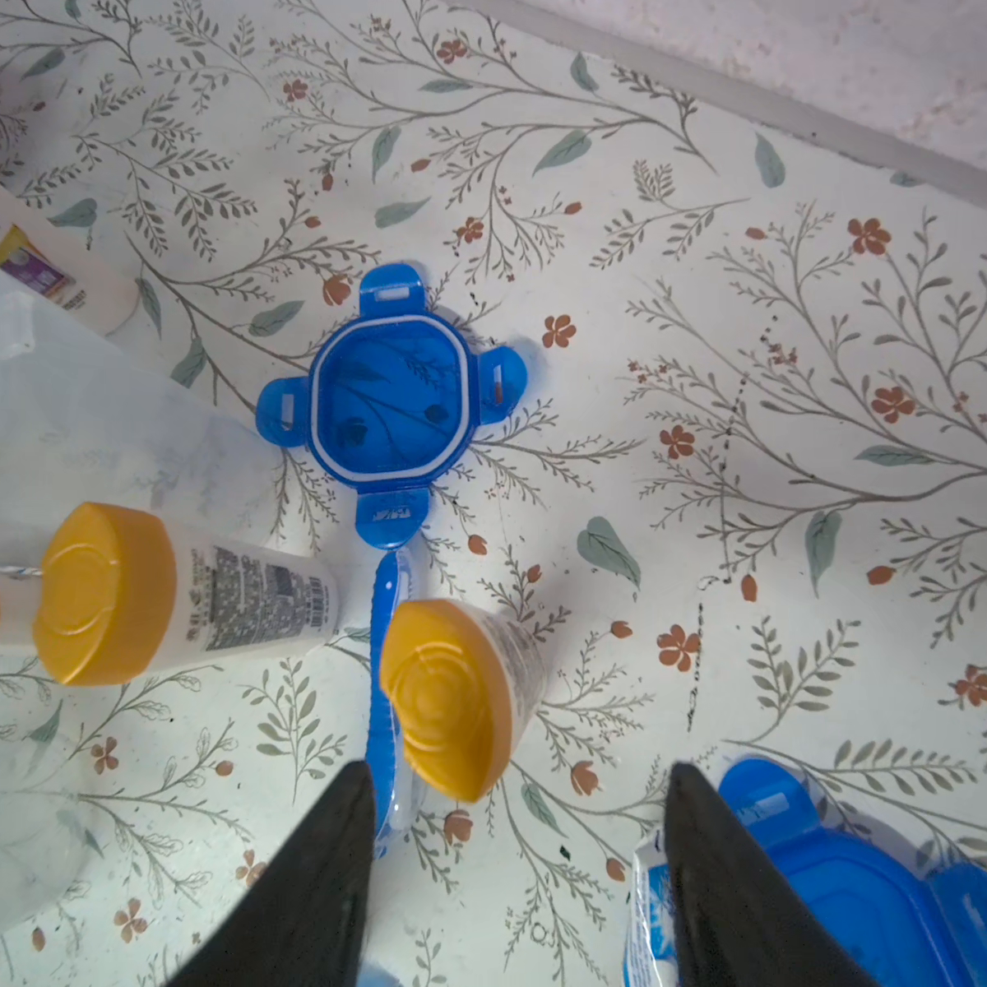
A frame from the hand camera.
Compute the lateral displacement of the orange-capped bottle at pixel (455, 692) from the center of the fingertips. Tell me briefly.
Answer:
Around 14 millimetres to the left.
How far does the hand need to go straight ahead to be even with the orange-capped bottle at pixel (455, 692)? Tell me briefly.
Answer:
About 23 millimetres, forward only.
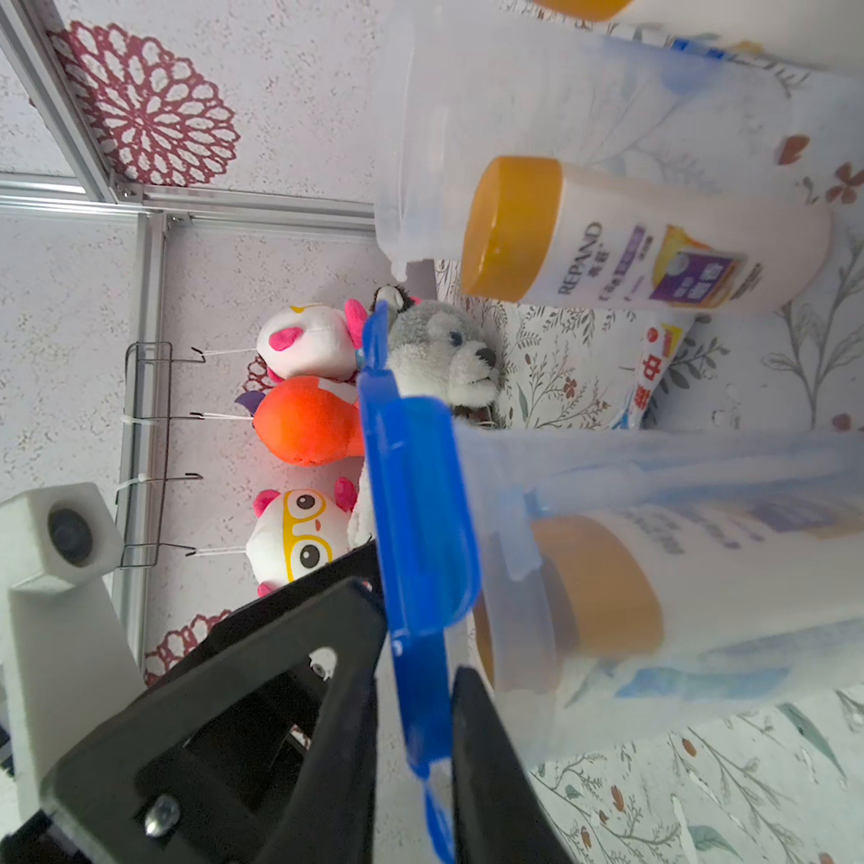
Compute the lateral displacement of the filled jar at pixel (738, 569) from the center of the fingertips. Tell me briefly.
Answer:
Around 71 millimetres to the right.
How far does the hand need to go straight ahead to be even with the filled jar at pixel (738, 569)? Tell me briefly.
Answer:
About 20 millimetres, forward only.
